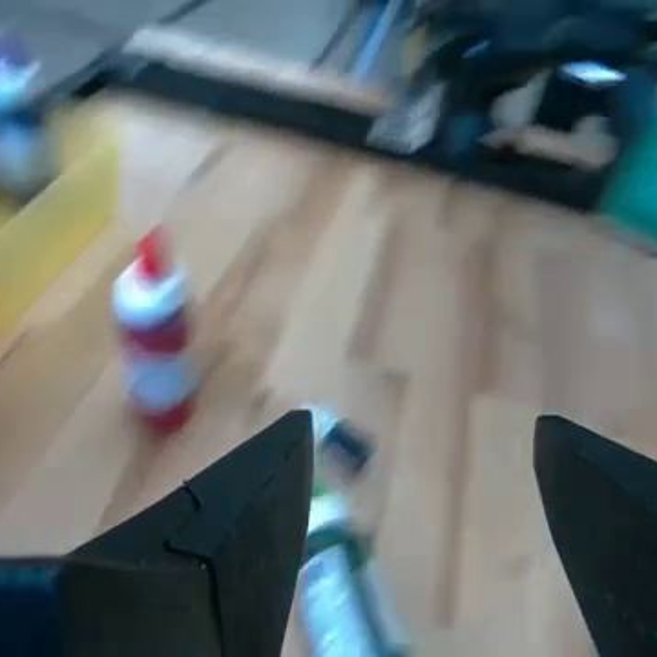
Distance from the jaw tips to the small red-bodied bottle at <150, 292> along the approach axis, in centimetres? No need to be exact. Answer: Depth-wise, along the approach, the small red-bodied bottle at <150, 292> lies in front of the fingers by 16 cm.
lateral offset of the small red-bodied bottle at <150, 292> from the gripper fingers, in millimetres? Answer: The side-to-side move that centers the gripper on the small red-bodied bottle at <150, 292> is 109 mm left.
